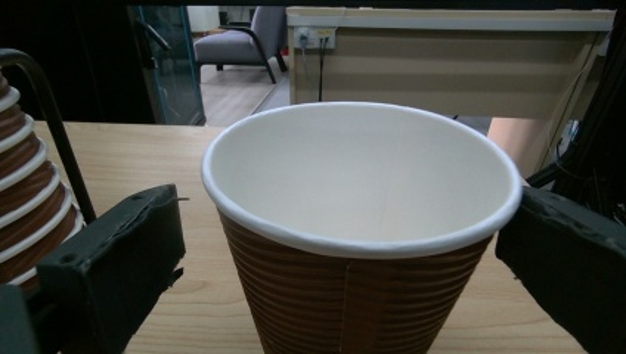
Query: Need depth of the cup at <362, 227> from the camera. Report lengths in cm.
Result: 14.3
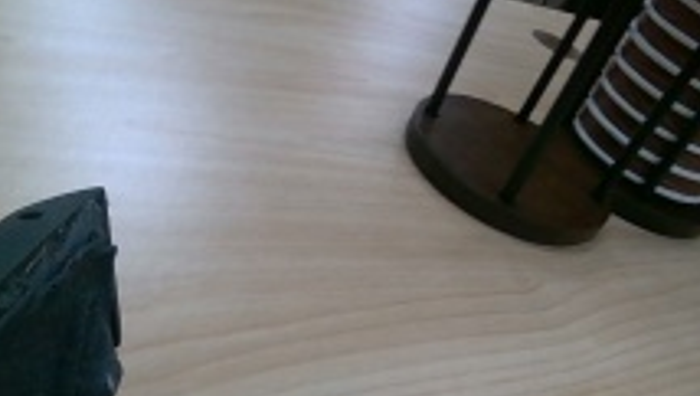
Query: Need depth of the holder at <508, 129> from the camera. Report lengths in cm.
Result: 37.3
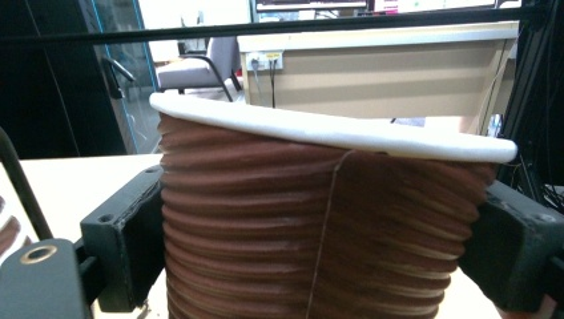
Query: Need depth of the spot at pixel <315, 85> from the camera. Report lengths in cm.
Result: 138.5
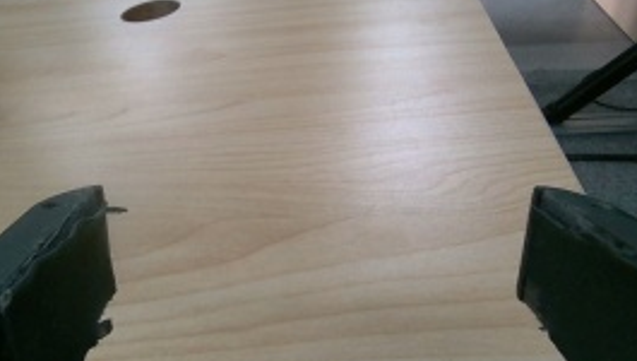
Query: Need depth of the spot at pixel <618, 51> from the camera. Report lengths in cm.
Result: 167.3
